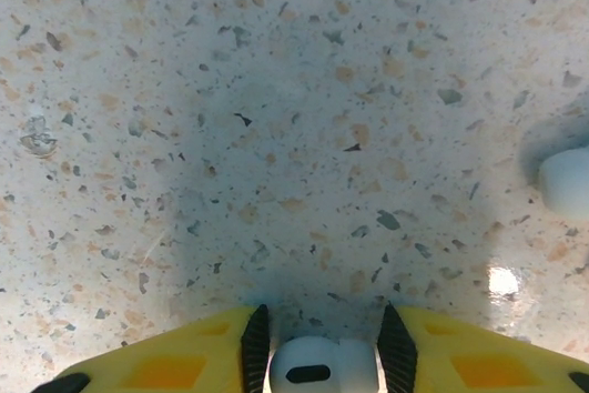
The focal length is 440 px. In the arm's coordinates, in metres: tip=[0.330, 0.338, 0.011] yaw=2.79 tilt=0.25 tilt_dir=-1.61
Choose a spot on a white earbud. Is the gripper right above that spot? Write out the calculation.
White earbud: at (320, 374)
Where the gripper would land: (326, 329)
Error right in the picture ≈ -0.001 m
Error up in the picture ≈ -0.004 m
Picture right, in the arm's axes = (cos(yaw), sin(yaw)) = (cos(2.79), sin(2.79)) = (-0.939, 0.344)
Picture up, in the arm's axes = (-sin(yaw), cos(yaw)) = (-0.344, -0.939)
Move = error right · picture right + error up · picture up = -0.001 · (-0.939, 0.344) + (-0.004) · (-0.344, -0.939) = (0.002, 0.003) m
Target = tip + move = (0.330, 0.338) + (0.002, 0.003) = (0.332, 0.341) m
Distance to move = √(0.002² + 0.003²) = 0.004 m
Lined up (within 0.02 m)? 0.004 < 0.02, so yes
